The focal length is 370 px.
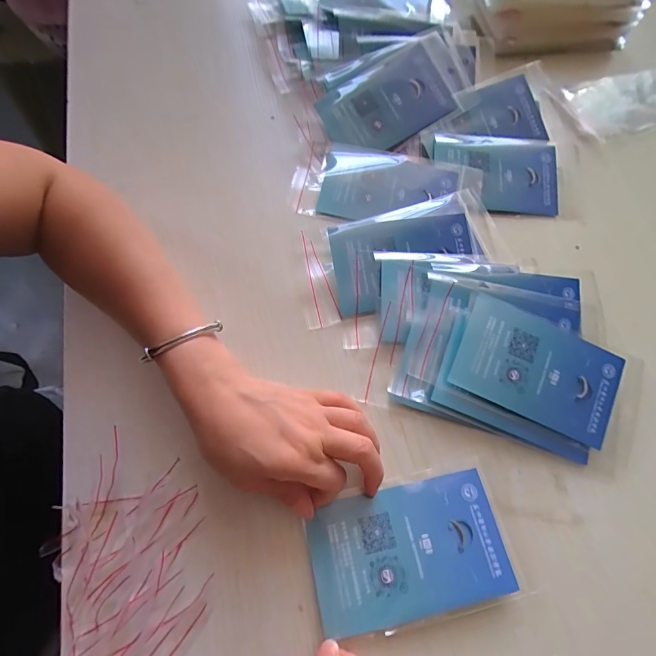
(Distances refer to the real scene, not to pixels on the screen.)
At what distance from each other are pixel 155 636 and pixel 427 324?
0.953ft

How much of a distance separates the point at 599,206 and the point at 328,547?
1.422 ft

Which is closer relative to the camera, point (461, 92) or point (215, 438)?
point (215, 438)

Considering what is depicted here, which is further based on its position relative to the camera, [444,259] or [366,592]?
[444,259]

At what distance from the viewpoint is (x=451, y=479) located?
28.3 cm

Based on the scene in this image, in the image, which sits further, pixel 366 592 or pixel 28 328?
pixel 28 328

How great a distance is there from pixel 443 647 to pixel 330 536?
103 millimetres

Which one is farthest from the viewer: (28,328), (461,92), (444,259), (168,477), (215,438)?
(28,328)

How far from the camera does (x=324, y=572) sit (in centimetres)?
25.6

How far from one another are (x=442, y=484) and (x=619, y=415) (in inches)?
6.34

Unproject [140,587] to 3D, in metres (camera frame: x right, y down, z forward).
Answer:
(-0.124, 0.172, 0.246)

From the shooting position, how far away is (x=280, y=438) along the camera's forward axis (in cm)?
24.2

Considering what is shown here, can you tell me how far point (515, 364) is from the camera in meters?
0.302

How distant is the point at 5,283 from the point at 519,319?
1252 mm

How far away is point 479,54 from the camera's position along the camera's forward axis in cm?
44.6

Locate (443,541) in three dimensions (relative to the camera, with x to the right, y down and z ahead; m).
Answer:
(0.083, 0.152, 0.265)

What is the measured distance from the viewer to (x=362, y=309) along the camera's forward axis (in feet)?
1.092

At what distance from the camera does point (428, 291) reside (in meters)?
0.330

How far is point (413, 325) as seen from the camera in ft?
1.046

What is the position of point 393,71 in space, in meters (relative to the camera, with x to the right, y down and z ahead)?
(0.073, -0.284, 0.412)

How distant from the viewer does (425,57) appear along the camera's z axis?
1.353ft

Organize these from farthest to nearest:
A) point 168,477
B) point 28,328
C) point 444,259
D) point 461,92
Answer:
point 28,328
point 461,92
point 444,259
point 168,477

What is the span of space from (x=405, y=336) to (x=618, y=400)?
0.181 m
